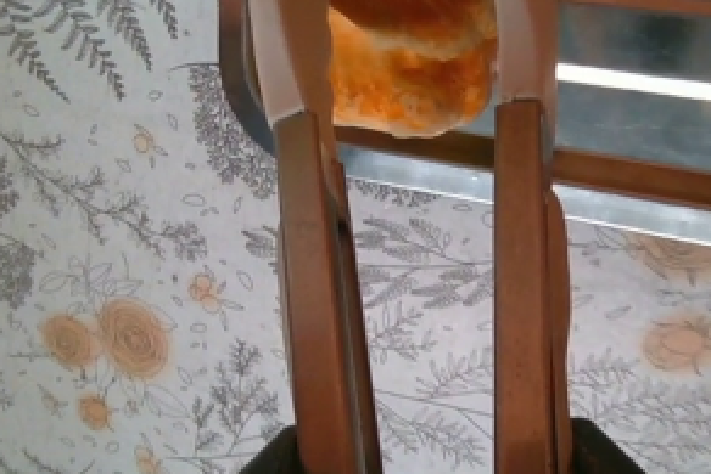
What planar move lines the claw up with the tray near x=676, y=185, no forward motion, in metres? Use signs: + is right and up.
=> +0.075, +0.002
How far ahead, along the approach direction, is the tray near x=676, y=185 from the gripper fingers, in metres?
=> 0.107
